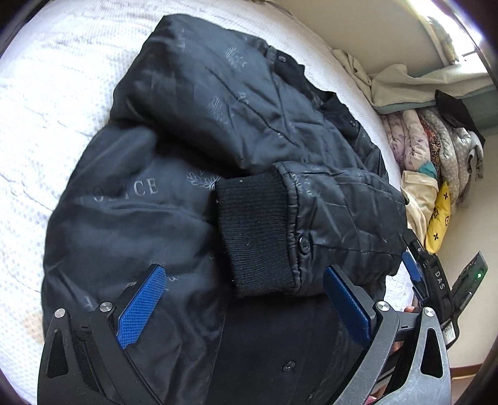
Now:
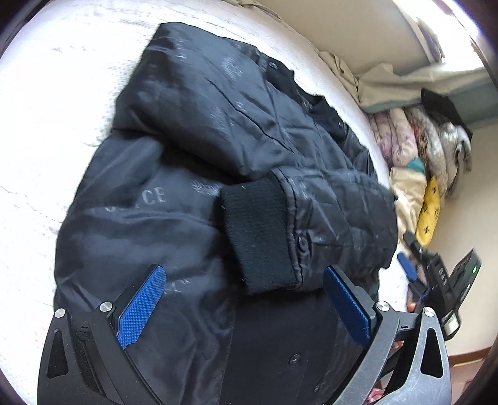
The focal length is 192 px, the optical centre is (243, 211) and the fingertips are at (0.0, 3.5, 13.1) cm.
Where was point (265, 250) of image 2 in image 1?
[261, 250]
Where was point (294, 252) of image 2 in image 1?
[294, 254]
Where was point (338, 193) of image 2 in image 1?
[346, 192]
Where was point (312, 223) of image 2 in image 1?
[315, 223]
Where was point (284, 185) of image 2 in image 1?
[287, 181]
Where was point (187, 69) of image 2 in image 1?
[186, 59]
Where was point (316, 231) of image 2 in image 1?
[319, 232]
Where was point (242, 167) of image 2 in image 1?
[241, 160]
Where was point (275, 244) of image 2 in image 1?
[273, 244]
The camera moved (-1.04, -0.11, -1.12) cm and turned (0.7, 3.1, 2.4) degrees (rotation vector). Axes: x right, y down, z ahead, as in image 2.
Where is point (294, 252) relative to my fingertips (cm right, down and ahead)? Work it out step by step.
Match in image 1: (294, 254)
Lens distortion: small
Without the rotation = (294, 254) rotated by (-0.7, -3.1, -2.4) degrees = (285, 254)
Disparity in x = 285 - 294 = -9 px, too small to triangulate
Depth: about 16.4 cm
Right of the camera: about 4.5 cm
Down from the camera: about 3.6 cm
Offset = (right, down, depth) - fingertips = (4.5, 3.6, 16.4) - (0.0, 3.5, 13.1) = (4.5, 0.1, 3.3) cm
If I closed now, would that point be between the fingertips? no
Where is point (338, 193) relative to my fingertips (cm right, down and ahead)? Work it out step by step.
Match in image 1: (346, 192)
Lens distortion: too large to triangulate
Depth: about 21.2 cm
Right of the camera: about 11.6 cm
Down from the camera: about -2.3 cm
Offset = (right, down, depth) - fingertips = (11.6, -2.3, 21.2) - (0.0, 3.5, 13.1) = (11.6, -5.8, 8.1) cm
If I closed now, would that point be between the fingertips? no
